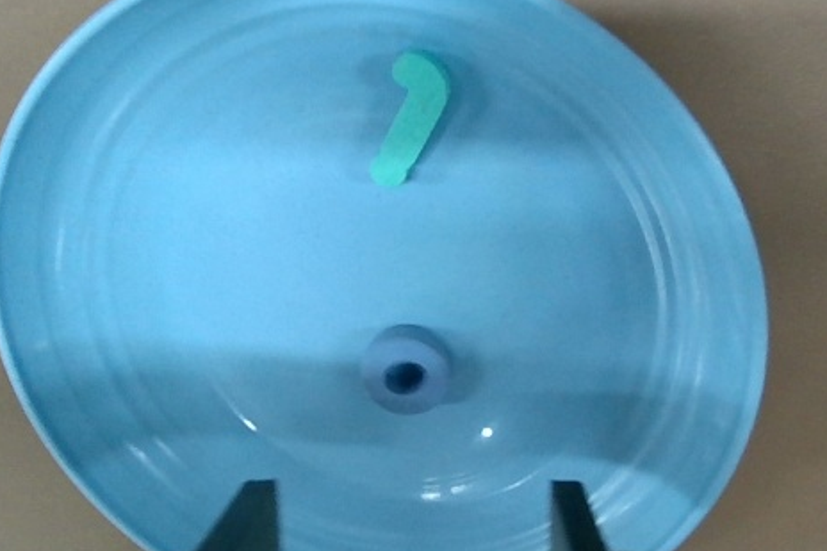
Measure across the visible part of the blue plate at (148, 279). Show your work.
True size ≈ 19.2 cm
Edge pixels: (25, 96), (728, 479)
Apparent size = √((728 - 25)² + (479 - 96)²) = 801 px
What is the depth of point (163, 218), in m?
0.183
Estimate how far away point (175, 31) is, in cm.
15.7
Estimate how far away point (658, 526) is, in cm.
18.7
